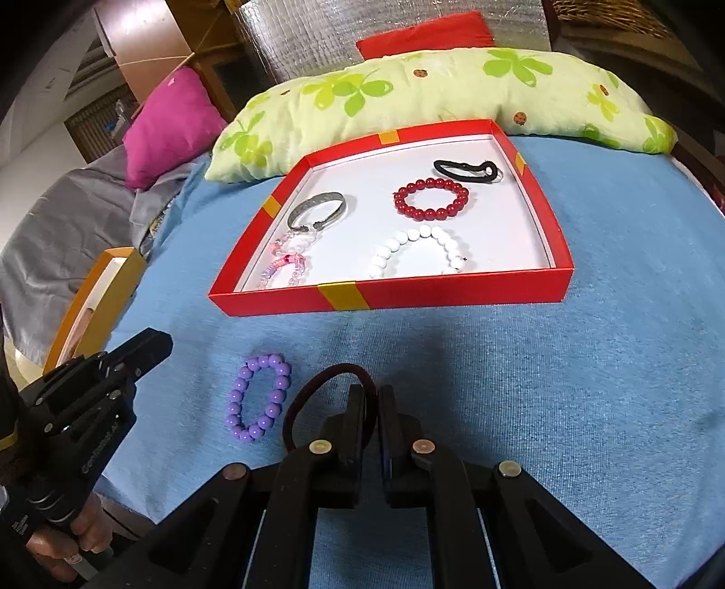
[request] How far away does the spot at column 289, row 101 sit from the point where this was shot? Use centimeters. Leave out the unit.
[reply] 33.8
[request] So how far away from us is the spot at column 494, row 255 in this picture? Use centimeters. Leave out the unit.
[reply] 17.5
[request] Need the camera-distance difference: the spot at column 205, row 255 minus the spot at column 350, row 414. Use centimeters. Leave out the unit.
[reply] 23.9
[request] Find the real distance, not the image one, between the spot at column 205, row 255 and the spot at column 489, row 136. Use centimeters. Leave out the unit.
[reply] 41.1
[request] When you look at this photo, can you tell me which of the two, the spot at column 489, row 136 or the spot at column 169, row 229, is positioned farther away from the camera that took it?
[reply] spot at column 169, row 229
